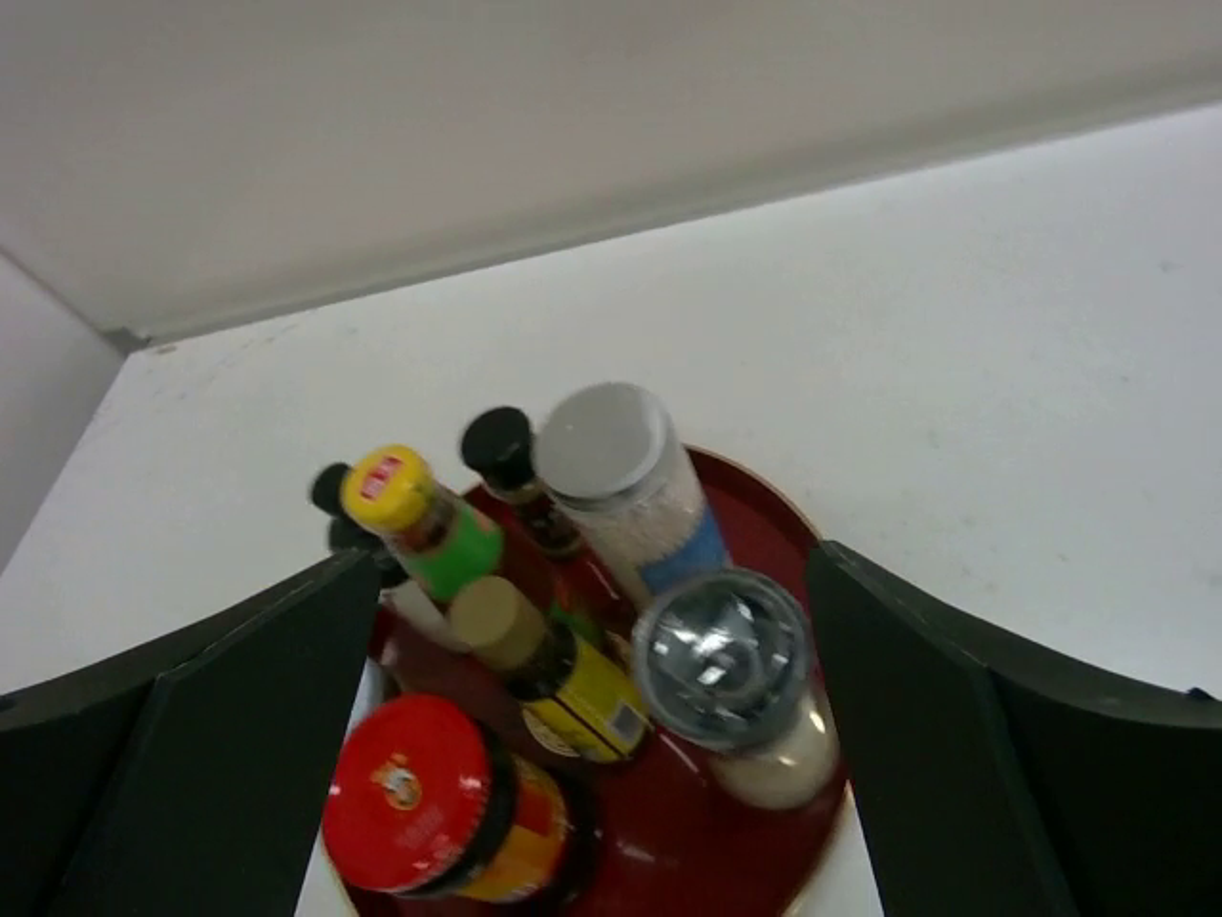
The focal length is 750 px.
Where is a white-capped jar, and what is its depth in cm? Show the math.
Position in the image: (613, 463)
Endpoints: (571, 518), (689, 460)
Size in the image = sqrt((689 - 571)^2 + (518 - 460)^2) = 131 px
True size ≈ 5.5 cm
Distance = focal length * true size / size in the image = 750 * 5.5 / 131 = 31.5 cm
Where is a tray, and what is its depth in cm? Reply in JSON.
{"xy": [684, 849], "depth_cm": 34.8}
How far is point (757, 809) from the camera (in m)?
0.347
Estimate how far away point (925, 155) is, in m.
0.572
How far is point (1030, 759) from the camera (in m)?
0.068
